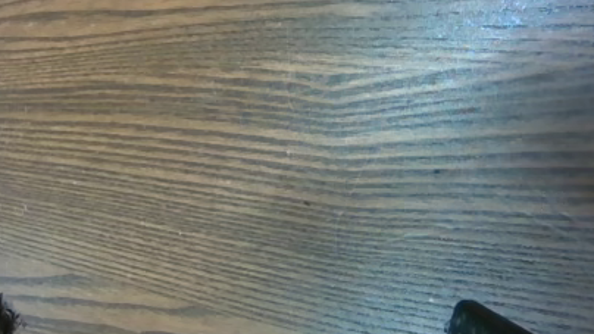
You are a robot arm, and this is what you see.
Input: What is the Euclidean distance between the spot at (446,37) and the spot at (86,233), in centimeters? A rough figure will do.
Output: Approximately 17 cm
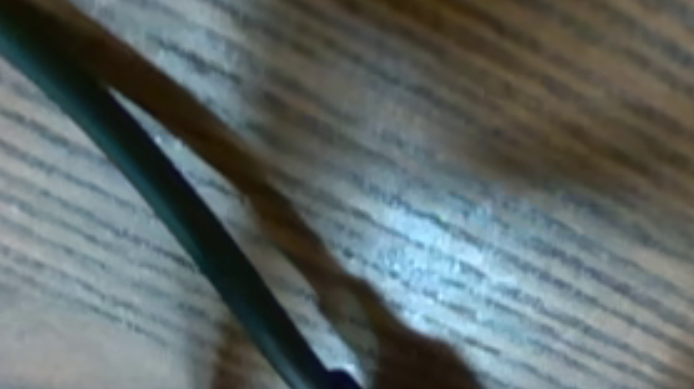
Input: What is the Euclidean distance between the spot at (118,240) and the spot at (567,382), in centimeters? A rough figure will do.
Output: Approximately 5 cm
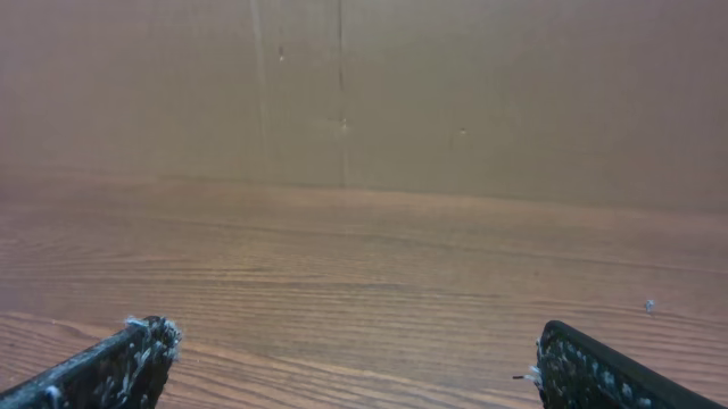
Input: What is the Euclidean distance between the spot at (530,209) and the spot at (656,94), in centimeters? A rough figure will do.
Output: Approximately 23 cm
